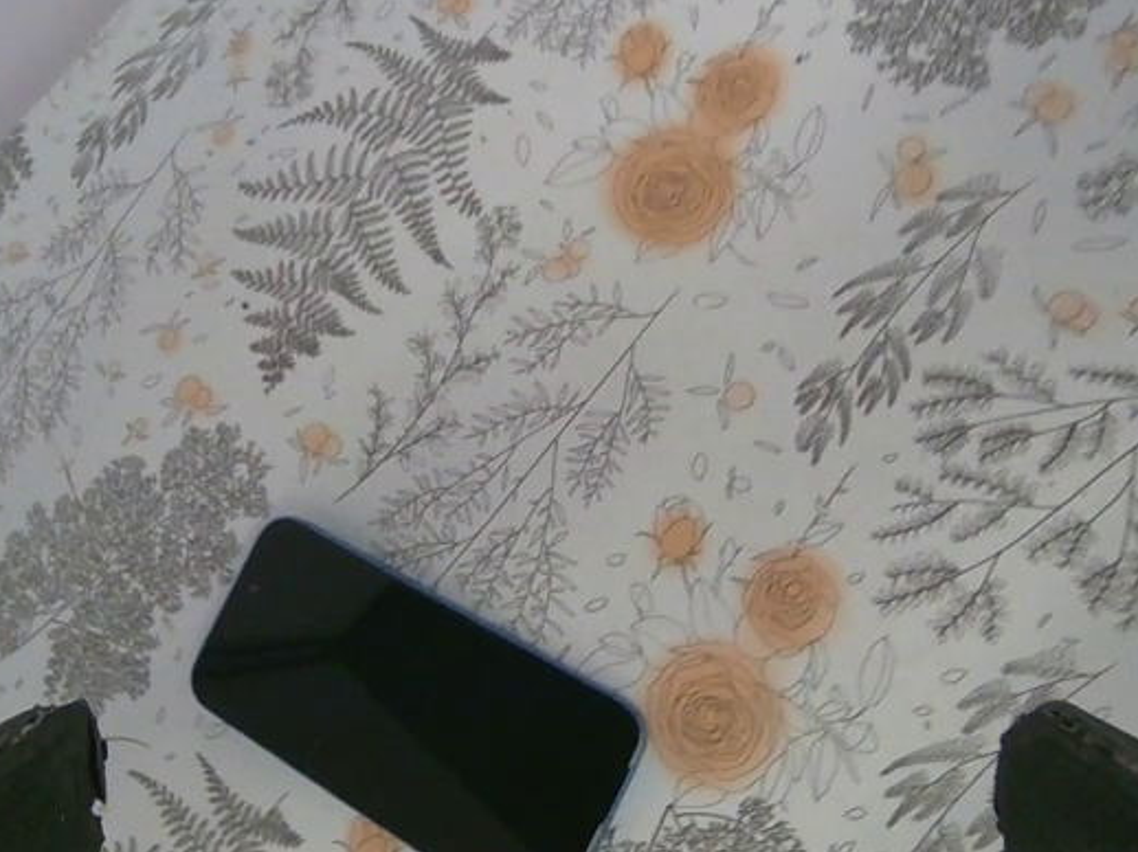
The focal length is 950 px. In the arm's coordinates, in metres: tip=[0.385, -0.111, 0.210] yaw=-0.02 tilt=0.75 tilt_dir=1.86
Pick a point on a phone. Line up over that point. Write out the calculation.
Phone: pixel (464, 741)
Where the gripper would land: (737, 705)
Error right in the image: about -0.084 m
Error up in the image: about -0.011 m
Image right, in the arm's axes = (cos(yaw), sin(yaw)) = (cos(-0.02), sin(-0.02)) = (1.000, -0.020)
Image up, in the arm's axes = (-sin(yaw), cos(yaw)) = (0.020, 1.000)
Move = error right * image right + error up * image up = -0.084 * (1.000, -0.020) + (-0.011) * (0.020, 1.000) = (-0.084, -0.009) m
Goal = tip + move = (0.385, -0.111) + (-0.084, -0.009) = (0.301, -0.120) m
Distance to move = sqrt((-0.084)^2 + (-0.009)^2) = 0.084 m
Lined up already (within 0.02 m)? 0.084 >= 0.02, so no
